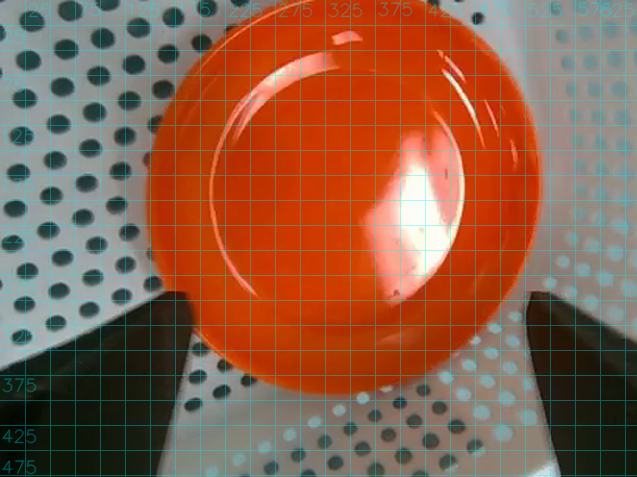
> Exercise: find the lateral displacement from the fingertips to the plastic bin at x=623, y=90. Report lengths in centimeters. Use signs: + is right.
9.7
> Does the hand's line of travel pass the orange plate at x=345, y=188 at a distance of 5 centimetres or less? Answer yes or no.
yes
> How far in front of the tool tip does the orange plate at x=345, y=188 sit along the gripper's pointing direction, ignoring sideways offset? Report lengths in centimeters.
7.1
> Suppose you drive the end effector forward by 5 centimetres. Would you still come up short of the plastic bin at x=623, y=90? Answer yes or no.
yes
